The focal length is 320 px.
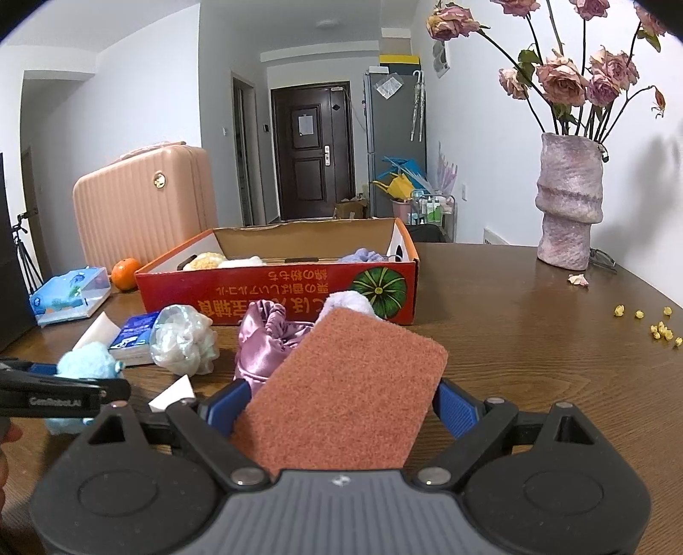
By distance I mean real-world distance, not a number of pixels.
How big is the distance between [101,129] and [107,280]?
3215 millimetres

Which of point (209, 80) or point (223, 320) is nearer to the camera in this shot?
point (223, 320)

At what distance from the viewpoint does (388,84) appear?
7.836 feet

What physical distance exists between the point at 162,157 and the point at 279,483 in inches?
22.35

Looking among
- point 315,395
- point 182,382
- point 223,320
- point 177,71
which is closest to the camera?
point 315,395

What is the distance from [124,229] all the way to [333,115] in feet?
14.620

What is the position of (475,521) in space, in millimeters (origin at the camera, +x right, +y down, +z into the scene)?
(22, 36, 41)

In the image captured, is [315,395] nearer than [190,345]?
Yes

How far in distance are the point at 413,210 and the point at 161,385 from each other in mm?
2126

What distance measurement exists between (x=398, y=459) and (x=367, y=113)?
10.138 ft

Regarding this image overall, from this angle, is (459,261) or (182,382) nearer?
(182,382)

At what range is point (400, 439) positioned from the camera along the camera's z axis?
4.31 inches

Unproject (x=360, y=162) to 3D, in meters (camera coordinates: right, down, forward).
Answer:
(0.264, -2.167, 4.361)

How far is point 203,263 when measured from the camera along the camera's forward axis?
0.379 meters

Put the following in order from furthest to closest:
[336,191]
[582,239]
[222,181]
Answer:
[336,191], [222,181], [582,239]

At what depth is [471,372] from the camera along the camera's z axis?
0.831 feet

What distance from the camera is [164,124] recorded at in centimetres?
219.7

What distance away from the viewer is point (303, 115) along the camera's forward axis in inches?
159.64

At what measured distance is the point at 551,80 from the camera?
255 mm

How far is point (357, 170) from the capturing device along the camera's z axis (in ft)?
14.519

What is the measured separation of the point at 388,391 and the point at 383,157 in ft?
9.847

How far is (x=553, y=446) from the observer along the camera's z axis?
58mm

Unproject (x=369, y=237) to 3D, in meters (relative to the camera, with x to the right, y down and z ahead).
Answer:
(0.043, -0.116, 0.509)
